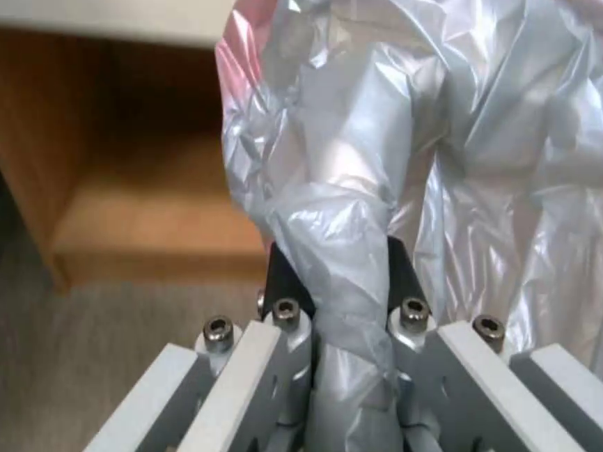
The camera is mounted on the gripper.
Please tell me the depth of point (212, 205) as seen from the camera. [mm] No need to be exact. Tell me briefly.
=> The distance from the camera to point (212, 205) is 484 mm.
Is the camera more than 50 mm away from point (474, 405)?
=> Yes
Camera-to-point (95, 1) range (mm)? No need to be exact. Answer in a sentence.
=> In this image, the depth of point (95, 1) is roughly 264 mm.
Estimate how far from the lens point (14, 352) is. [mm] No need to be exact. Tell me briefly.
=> The image puts point (14, 352) at a depth of 398 mm.
